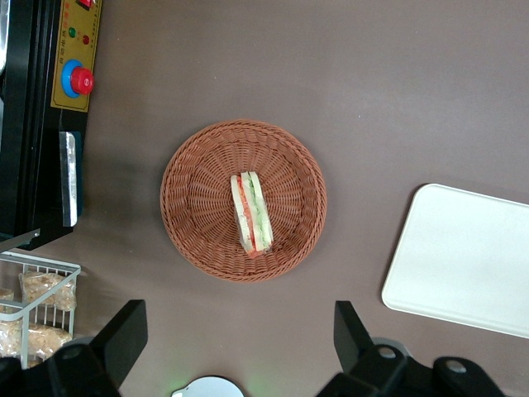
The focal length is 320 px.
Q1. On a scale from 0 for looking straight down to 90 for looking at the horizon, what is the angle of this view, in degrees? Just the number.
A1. 13

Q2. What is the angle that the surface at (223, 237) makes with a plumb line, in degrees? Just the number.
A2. 88

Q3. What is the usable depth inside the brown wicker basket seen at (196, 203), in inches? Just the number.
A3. 1.8

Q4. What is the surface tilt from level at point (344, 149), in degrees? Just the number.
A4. 0

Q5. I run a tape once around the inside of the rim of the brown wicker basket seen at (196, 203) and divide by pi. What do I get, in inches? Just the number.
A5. 10.8

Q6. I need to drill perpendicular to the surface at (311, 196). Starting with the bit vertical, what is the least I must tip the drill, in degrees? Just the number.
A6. 63

